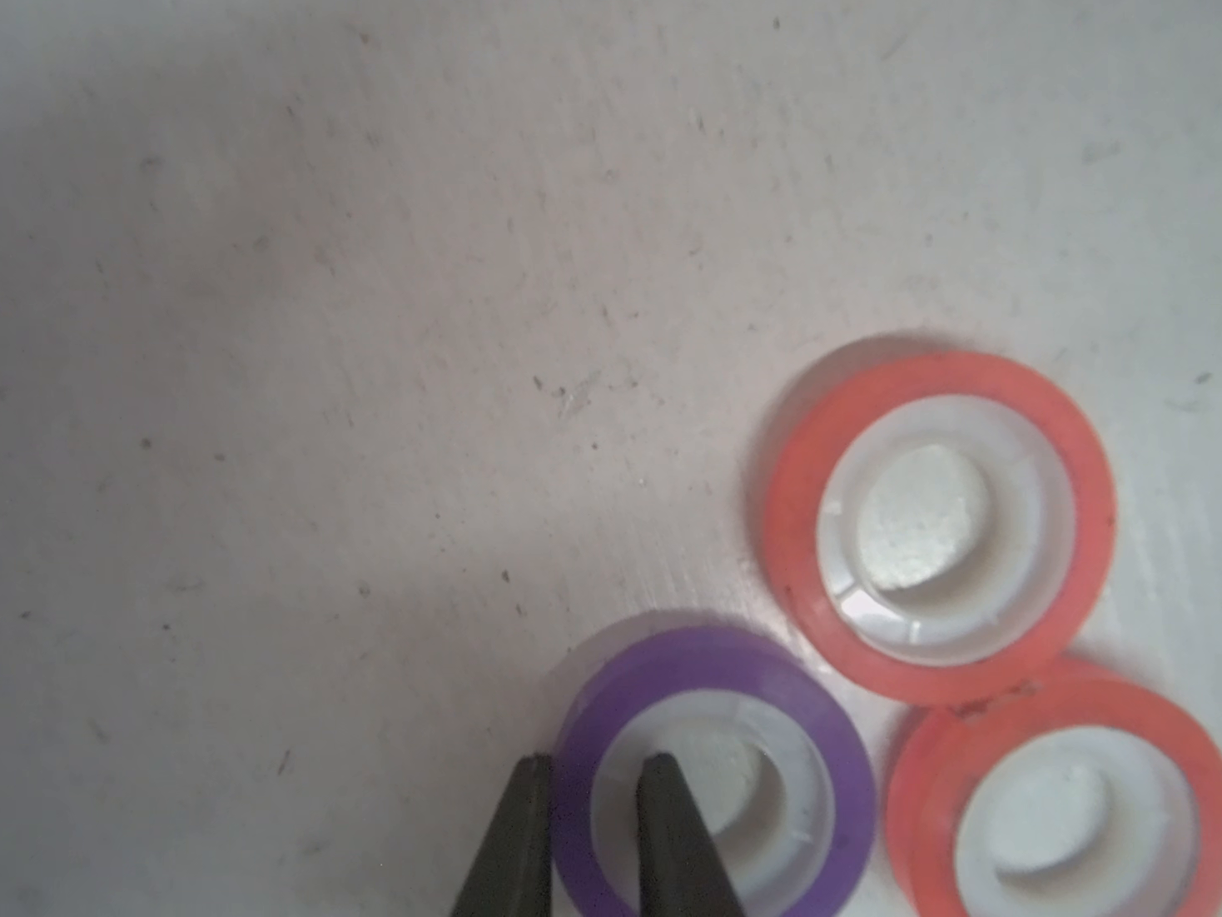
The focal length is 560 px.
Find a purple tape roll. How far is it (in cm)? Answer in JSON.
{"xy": [707, 663], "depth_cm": 8.7}
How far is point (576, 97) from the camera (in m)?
0.088
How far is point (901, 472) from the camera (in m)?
0.089
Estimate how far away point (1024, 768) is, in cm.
9.0
